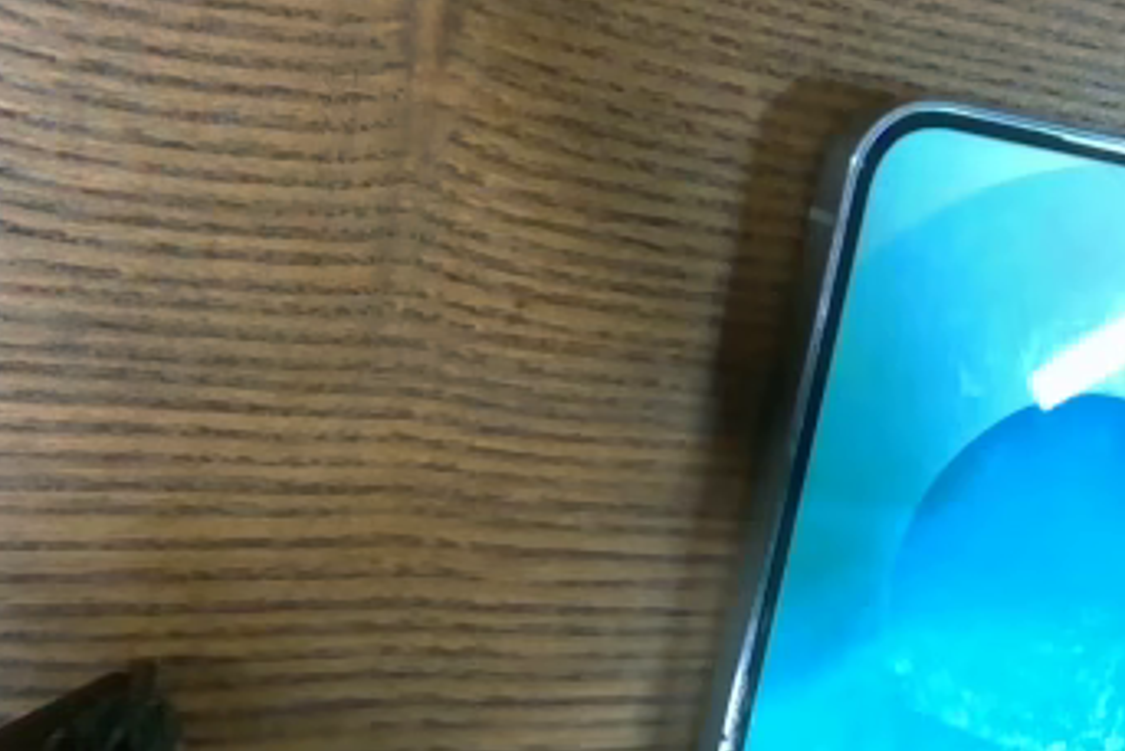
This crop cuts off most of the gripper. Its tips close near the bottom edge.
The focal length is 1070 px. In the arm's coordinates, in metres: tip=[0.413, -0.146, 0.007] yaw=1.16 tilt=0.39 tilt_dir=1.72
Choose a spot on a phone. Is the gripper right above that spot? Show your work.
Phone: at (1090, 309)
Spot straight below the gripper: (620, 638)
Gap right in the picture ≈ 0.050 m
Gap up in the picture ≈ 0.034 m
Picture right, in the arm's axes = (cos(yaw), sin(yaw)) = (cos(1.16), sin(1.16)) = (0.399, 0.917)
Picture up, in the arm's axes = (-sin(yaw), cos(yaw)) = (-0.917, 0.399)
Move = gap right × picture right + gap up × picture up = 0.050 × (0.399, 0.917) + 0.034 × (-0.917, 0.399) = (-0.011, 0.059) m
Goal = tip + move = (0.413, -0.146) + (-0.011, 0.059) = (0.402, -0.087) m
Length of the move = √((-0.011)² + 0.059²) = 0.060 m
Lined up (within 0.02 m)? 0.060 ≥ 0.02, so no
